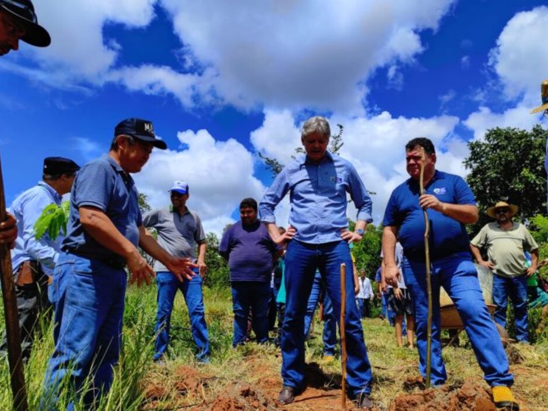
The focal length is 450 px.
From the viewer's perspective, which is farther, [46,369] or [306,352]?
[306,352]

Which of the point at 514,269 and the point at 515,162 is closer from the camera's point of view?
the point at 514,269

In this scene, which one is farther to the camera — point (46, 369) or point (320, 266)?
point (320, 266)

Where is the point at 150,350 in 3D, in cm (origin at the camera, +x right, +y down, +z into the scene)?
(-87, 102, 317)

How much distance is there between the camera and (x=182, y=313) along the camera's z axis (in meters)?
8.05

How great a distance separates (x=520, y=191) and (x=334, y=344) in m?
21.0

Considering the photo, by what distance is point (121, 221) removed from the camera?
2.63 meters

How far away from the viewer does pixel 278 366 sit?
4762 mm

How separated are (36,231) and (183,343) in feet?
9.43

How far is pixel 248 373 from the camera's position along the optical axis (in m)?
4.53

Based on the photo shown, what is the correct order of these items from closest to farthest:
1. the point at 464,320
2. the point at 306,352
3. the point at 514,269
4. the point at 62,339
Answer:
1. the point at 62,339
2. the point at 464,320
3. the point at 306,352
4. the point at 514,269

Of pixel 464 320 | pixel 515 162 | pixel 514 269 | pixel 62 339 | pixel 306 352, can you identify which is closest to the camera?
pixel 62 339

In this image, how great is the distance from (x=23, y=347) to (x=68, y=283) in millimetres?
1436

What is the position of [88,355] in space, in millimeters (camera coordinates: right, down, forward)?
(-988, 801, 2408)

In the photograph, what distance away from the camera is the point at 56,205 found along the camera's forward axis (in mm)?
3273

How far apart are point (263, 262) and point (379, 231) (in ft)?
81.8

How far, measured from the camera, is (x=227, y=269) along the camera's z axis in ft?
69.2

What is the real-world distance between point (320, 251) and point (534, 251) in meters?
4.73

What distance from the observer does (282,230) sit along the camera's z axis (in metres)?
6.92

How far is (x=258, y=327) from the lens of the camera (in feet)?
19.4

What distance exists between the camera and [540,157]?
895 inches

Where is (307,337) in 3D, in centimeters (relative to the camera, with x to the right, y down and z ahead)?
(49, 192, 661)

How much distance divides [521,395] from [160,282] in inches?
147
